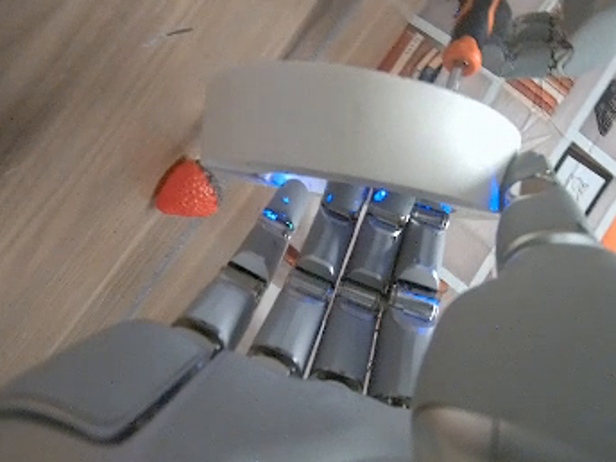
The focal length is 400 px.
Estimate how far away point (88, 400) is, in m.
0.06
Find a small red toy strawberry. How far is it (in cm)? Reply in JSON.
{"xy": [188, 187], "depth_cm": 30.5}
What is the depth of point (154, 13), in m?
0.20
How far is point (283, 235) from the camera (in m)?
0.14
